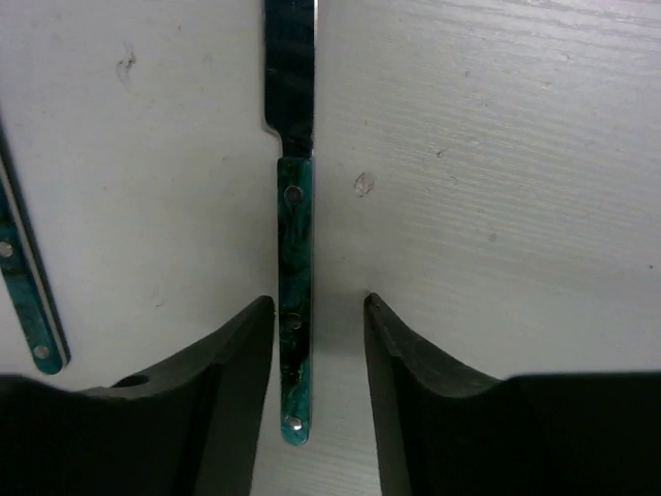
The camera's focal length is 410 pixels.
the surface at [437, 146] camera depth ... 12.9 cm
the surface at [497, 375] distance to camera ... 15.2 cm
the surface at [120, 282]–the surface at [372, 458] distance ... 12.8 cm
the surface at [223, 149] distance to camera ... 14.0 cm
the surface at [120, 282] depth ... 16.4 cm
